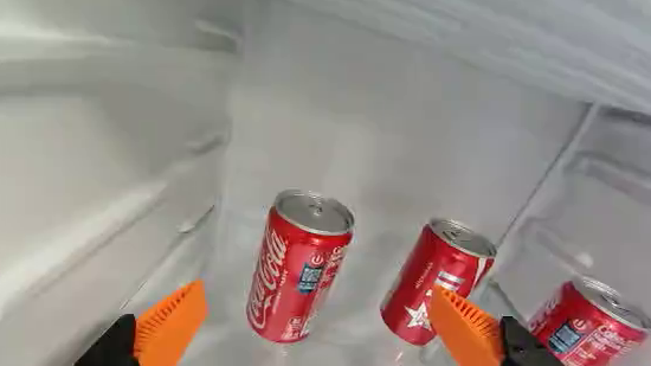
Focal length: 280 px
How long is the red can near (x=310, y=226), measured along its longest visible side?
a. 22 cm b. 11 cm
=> b.
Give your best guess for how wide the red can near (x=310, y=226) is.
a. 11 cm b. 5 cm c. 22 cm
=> b.
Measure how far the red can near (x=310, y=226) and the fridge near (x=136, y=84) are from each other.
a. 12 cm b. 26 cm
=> a.
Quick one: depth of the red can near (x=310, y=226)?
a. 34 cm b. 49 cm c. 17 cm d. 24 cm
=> c.
